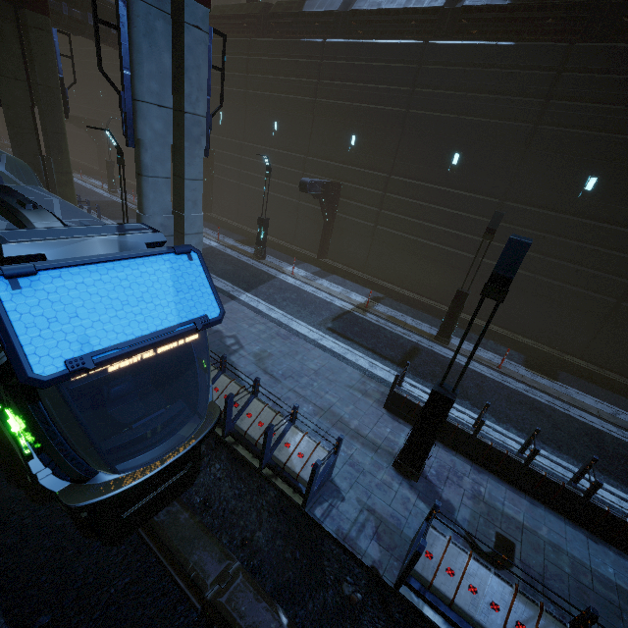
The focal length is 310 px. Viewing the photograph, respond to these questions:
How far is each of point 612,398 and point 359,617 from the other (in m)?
13.1

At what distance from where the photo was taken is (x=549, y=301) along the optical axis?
15227mm

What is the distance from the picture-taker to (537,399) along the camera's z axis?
1131 cm

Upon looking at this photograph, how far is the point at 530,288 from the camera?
50.3ft

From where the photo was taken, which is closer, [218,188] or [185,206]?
[185,206]

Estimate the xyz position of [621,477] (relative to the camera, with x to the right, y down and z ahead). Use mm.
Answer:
(8549, 4541, 8727)

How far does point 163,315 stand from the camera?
14.5 feet

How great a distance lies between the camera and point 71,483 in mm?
4348

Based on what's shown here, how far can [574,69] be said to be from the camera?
12523 mm

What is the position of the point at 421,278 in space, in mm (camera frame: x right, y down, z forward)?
(6314, -2105, 18453)

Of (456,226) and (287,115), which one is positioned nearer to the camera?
(456,226)

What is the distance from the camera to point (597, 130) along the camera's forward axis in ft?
41.8

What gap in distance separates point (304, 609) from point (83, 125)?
140 ft

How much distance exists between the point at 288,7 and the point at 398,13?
7.51 meters

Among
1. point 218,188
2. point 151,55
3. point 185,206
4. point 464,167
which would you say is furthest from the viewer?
point 218,188

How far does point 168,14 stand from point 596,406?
18.3 metres

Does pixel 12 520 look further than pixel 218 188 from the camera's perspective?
No

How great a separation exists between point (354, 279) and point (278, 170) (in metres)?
9.78

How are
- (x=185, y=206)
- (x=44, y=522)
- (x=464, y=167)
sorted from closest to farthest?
(x=44, y=522) → (x=185, y=206) → (x=464, y=167)

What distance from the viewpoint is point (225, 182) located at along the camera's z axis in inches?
991

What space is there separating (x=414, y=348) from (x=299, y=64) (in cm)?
1824

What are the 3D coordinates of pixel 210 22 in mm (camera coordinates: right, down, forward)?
(-7361, -20758, 22328)

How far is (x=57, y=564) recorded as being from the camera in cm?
568
